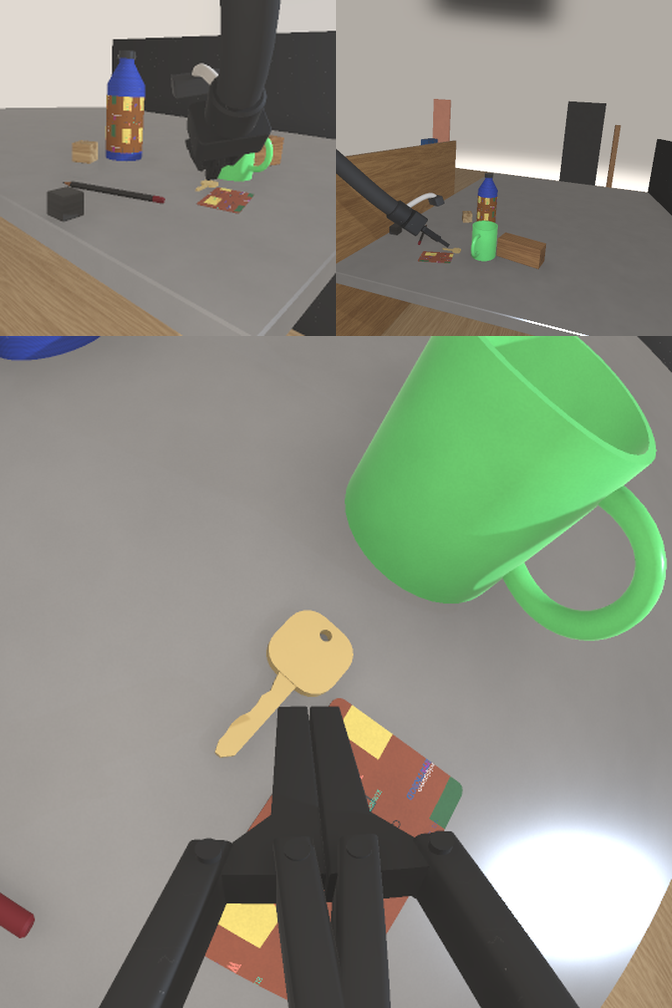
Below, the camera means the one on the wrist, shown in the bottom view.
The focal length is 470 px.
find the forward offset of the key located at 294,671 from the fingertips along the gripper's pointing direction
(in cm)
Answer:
2.4
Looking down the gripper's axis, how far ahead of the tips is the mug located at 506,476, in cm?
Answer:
1.7
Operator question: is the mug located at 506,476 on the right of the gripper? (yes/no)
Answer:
yes
